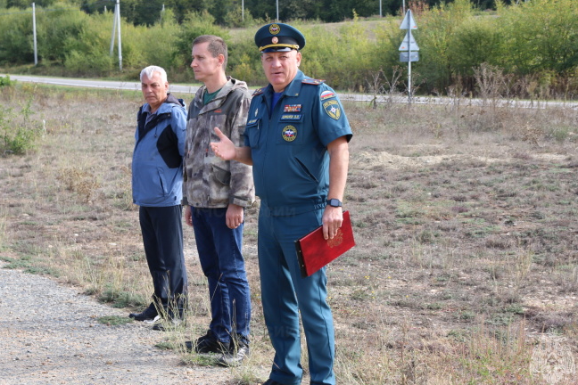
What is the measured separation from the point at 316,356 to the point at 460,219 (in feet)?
20.0

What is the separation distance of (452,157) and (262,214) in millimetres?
10277

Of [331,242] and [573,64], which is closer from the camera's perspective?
[331,242]

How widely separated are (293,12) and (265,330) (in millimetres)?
72301

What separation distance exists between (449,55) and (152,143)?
24.0 m

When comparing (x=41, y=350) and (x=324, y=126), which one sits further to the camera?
(x=41, y=350)

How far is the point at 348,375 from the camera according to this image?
433cm

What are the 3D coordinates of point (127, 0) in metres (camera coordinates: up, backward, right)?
(20.08, -76.67, -16.81)

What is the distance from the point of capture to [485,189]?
11243mm

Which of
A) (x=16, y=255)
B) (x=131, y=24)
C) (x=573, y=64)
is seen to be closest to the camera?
(x=16, y=255)

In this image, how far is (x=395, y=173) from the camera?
1289cm

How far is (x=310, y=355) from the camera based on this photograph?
3920 mm

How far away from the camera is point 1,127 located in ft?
52.1

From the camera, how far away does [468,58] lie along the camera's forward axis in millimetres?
27646

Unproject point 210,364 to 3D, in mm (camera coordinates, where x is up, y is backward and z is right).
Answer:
(-1095, -4709, -501)

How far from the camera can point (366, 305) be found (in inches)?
250

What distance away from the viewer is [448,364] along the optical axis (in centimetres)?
448

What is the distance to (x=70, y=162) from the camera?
14.0 meters

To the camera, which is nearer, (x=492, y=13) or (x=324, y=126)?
(x=324, y=126)

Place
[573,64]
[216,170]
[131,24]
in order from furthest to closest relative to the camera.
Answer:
[131,24], [573,64], [216,170]

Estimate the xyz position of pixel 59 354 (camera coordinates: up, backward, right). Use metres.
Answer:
(-1.08, -4.90, -1.53)

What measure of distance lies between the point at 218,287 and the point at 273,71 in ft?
5.46

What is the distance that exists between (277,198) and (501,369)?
1.46 metres
